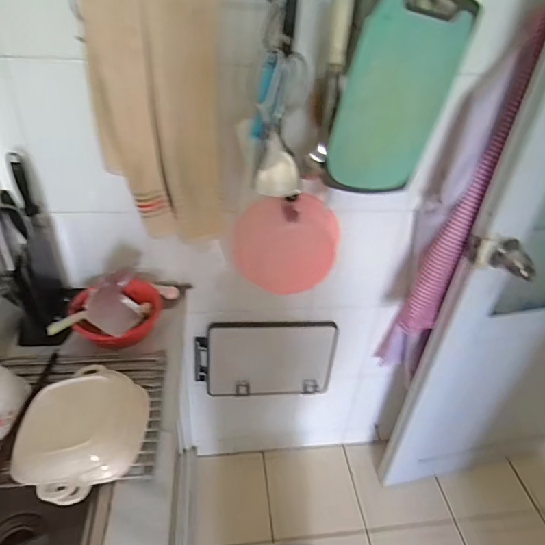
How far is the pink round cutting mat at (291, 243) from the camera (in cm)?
98.2
